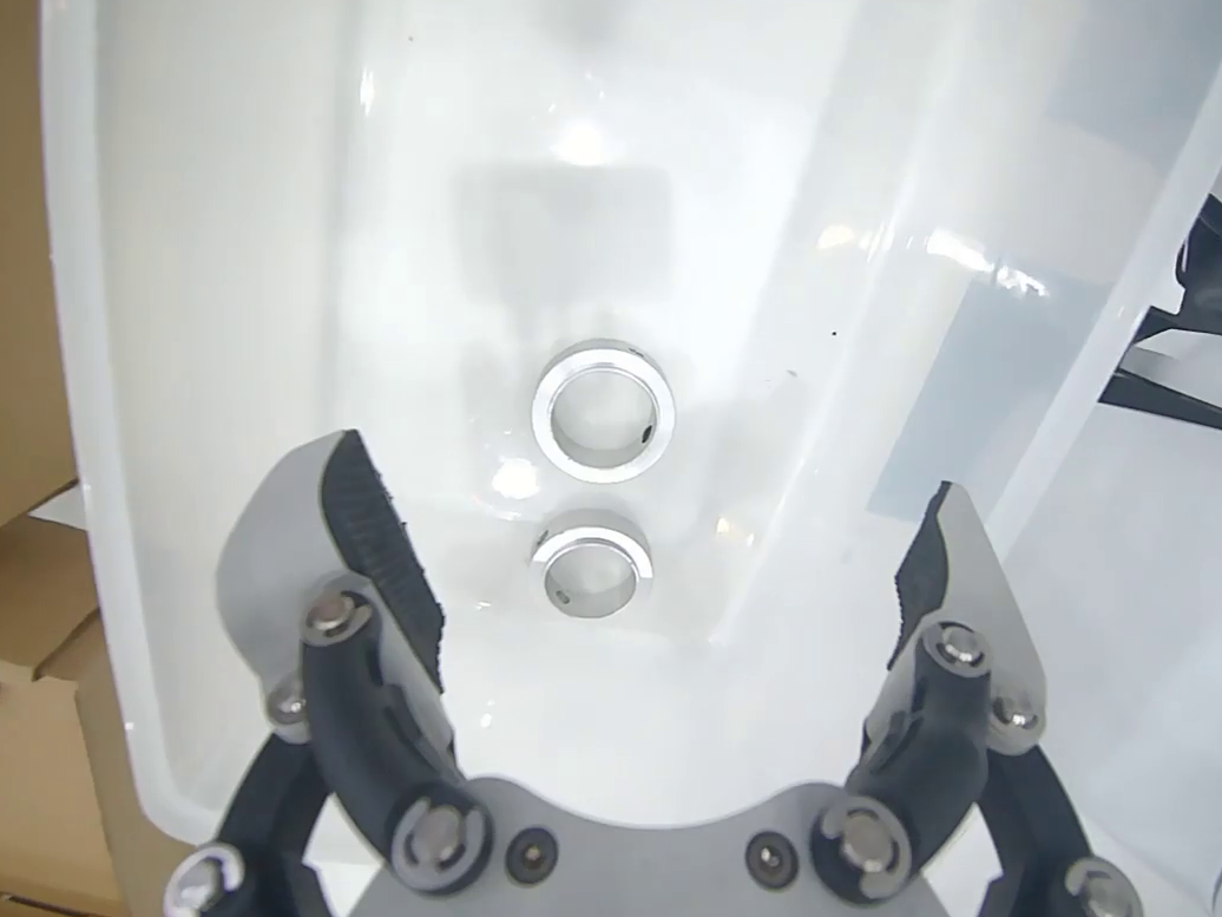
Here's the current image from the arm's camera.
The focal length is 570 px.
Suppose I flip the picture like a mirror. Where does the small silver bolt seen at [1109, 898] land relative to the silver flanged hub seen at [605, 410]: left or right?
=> Left
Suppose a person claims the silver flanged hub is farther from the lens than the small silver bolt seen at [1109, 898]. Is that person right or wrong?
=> Right
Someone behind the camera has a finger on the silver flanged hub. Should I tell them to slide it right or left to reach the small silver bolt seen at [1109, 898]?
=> Right
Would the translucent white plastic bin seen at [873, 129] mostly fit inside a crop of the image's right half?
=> Yes
